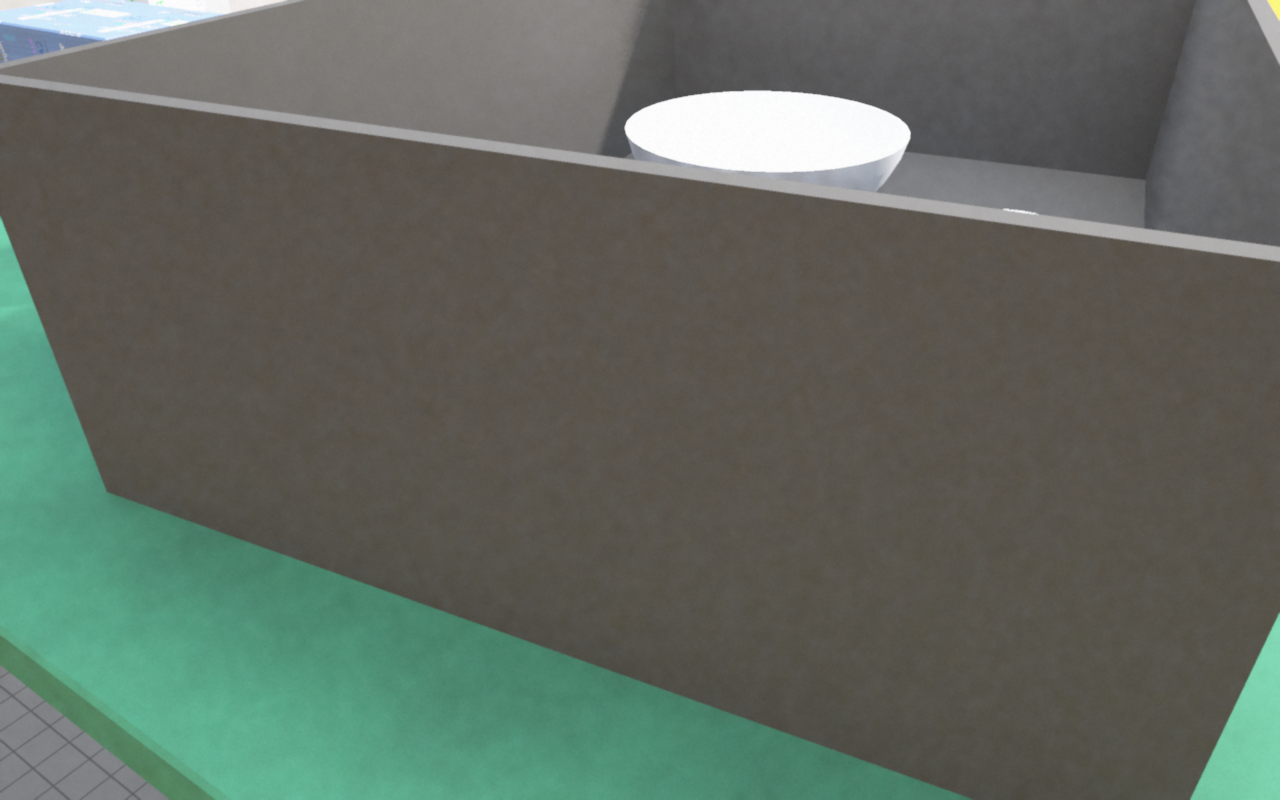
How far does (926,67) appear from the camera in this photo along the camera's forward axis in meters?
0.735

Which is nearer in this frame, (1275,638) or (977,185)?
(1275,638)

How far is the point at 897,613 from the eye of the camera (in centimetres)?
24.7

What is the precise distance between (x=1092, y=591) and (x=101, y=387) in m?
0.344

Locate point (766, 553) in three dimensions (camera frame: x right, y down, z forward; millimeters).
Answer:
(34, 42, 257)

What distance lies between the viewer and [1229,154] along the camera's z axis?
1.169 ft

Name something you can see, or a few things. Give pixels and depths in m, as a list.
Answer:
- bowl [773,137]: 0.699 m

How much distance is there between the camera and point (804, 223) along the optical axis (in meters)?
0.205

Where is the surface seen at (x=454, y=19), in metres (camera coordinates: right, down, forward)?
(-0.104, -0.213, 0.528)

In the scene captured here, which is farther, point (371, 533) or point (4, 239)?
point (4, 239)

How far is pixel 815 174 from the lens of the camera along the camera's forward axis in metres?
0.545

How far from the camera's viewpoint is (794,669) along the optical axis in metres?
0.274

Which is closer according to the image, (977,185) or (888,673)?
(888,673)

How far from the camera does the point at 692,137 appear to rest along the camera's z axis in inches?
27.14

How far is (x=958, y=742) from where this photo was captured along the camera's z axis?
0.855 ft

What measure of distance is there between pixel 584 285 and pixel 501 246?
2.5cm

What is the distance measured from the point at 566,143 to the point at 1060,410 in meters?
0.528

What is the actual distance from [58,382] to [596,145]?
40.1 centimetres
